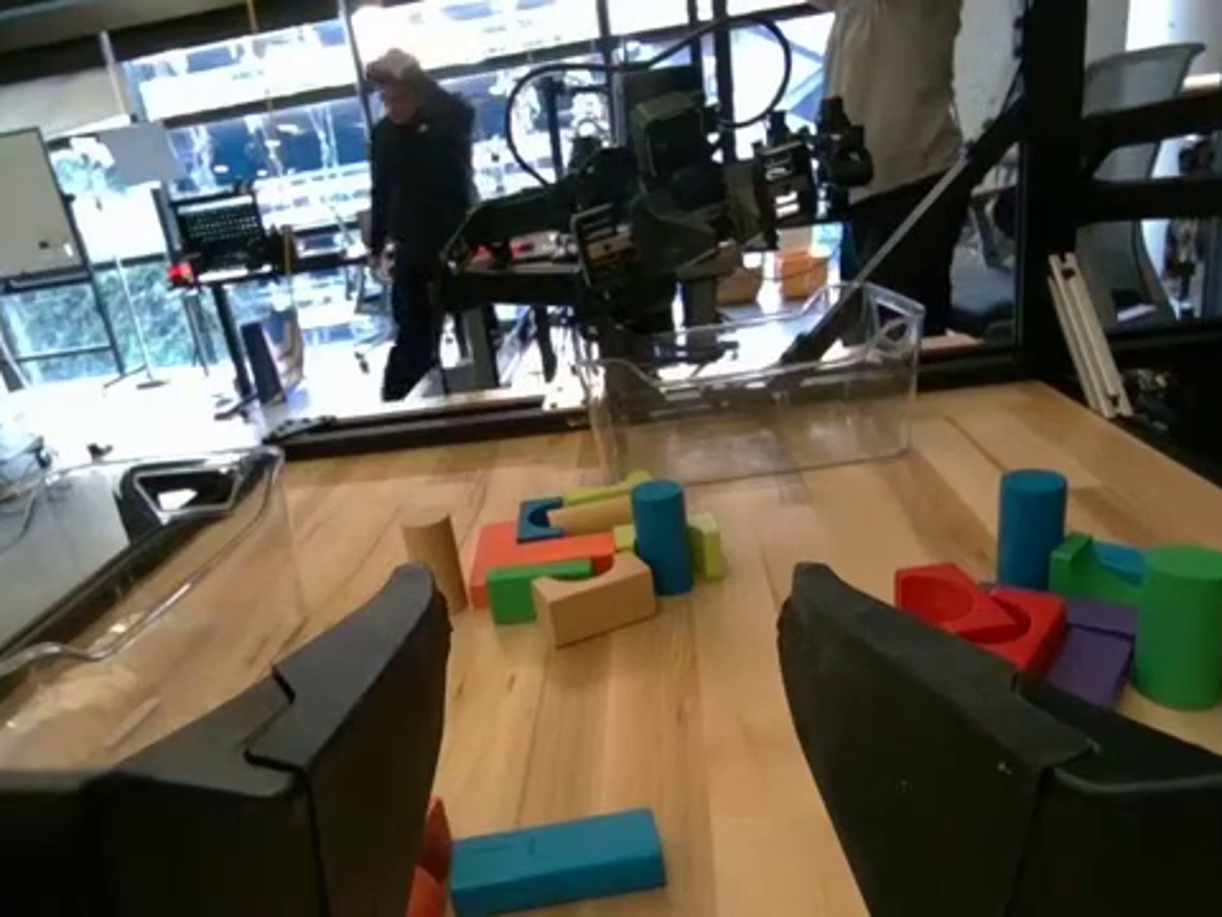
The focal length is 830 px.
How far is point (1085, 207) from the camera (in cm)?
66.3
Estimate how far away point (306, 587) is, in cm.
52.5
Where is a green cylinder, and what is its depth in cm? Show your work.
Location: (1192, 574)
Endpoints: (1171, 707), (1193, 548)
Span in the image = √((1193 − 1171)² + (707 − 548)²) = 161 px
Real span ≈ 5.9 cm
Distance from the camera = focal length × real span / span in the image = 830 × 5.9 / 161 = 30.4 cm
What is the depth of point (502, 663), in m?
0.404
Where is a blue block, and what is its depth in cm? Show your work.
Location: (591, 857)
Endpoints: (451, 882), (660, 846)
Span in the image = √((660 − 451)² + (882 − 846)²) = 212 px
Real span ≈ 7.1 cm
Distance from the camera = focal length × real span / span in the image = 830 × 7.1 / 212 = 27.8 cm
